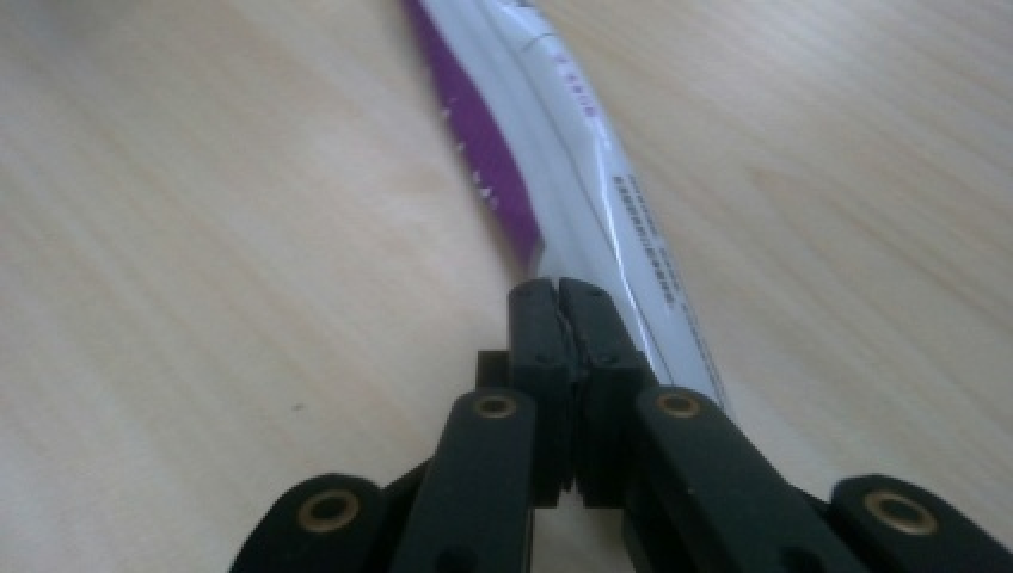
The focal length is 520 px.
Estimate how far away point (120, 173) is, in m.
0.151
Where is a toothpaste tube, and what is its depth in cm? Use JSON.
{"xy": [538, 149], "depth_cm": 12.7}
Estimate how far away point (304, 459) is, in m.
0.125
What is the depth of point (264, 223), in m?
0.146
